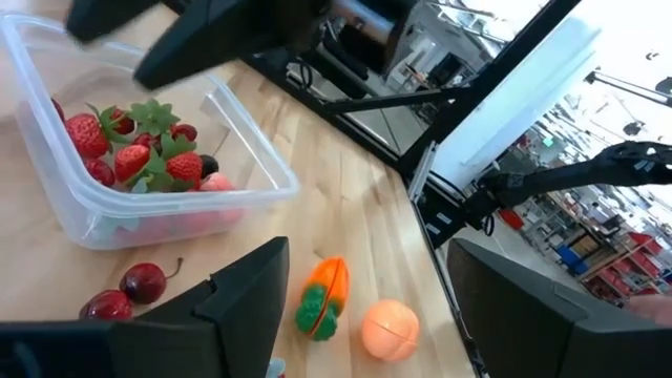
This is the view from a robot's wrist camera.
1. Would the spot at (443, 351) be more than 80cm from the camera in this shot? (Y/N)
N
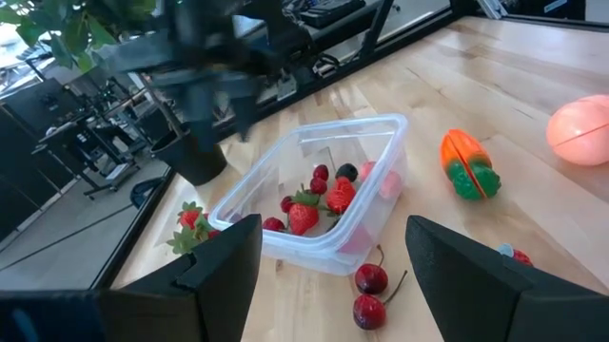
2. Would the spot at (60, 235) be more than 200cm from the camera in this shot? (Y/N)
Y
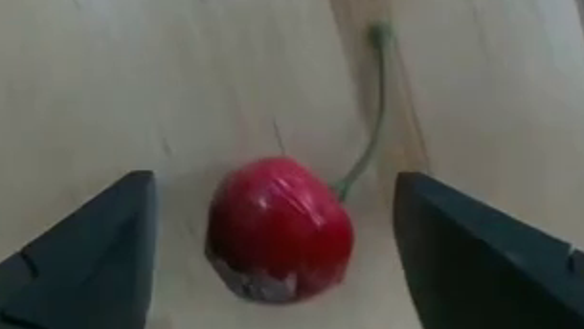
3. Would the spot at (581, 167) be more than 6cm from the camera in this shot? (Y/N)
Y
